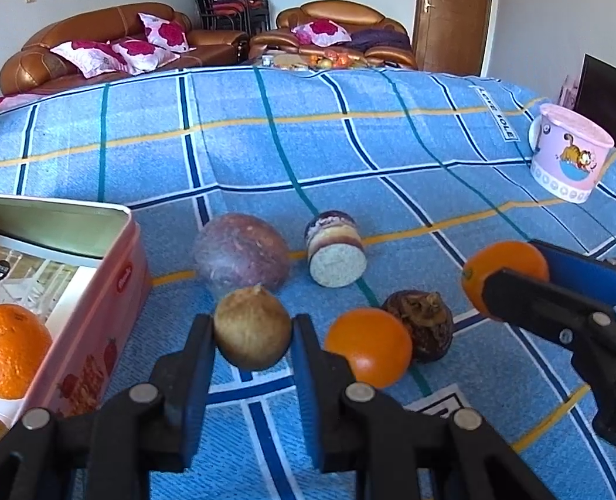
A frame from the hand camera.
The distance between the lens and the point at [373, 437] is three inches.
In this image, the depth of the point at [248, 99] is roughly twelve inches.
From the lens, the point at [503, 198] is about twelve inches away.
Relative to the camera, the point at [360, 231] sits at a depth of ten inches.
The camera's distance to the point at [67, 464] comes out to two inches.
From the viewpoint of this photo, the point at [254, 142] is twelve inches away.
